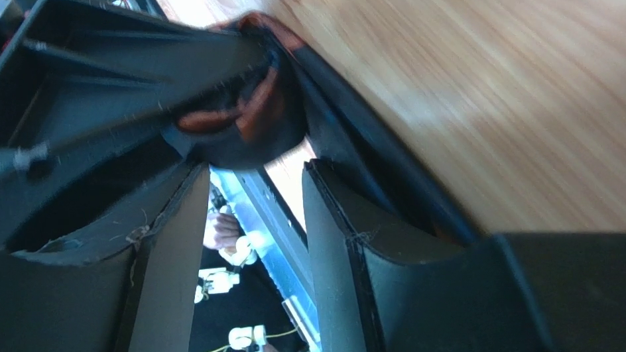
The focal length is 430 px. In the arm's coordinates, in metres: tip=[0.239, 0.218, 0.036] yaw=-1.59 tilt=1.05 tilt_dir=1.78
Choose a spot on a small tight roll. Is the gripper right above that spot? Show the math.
Small tight roll: at (244, 111)
Where the gripper would land: (259, 159)
Error right in the picture ≈ -0.008 m
Error up in the picture ≈ 0.022 m
Picture right, in the arm's axes = (cos(yaw), sin(yaw)) = (cos(-1.59), sin(-1.59)) = (-0.019, -1.000)
Picture up, in the arm's axes = (-sin(yaw), cos(yaw)) = (1.000, -0.019)
Move = error right × picture right + error up × picture up = -0.008 × (-0.019, -1.000) + 0.022 × (1.000, -0.019) = (0.022, 0.008) m
Target = tip + move = (0.239, 0.218) + (0.022, 0.008) = (0.261, 0.226) m
Length of the move = √(0.022² + 0.008²) = 0.023 m
Lined up (within 0.02 m)? 0.023 ≥ 0.02, so no
